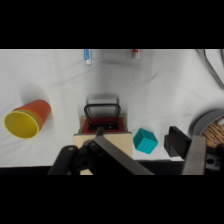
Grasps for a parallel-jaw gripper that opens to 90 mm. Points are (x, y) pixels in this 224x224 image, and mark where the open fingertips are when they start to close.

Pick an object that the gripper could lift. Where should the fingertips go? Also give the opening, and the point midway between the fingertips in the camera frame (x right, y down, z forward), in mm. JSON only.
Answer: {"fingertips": [[12, 107], [42, 131]], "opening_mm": 90, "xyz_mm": [-220, 18, 316]}

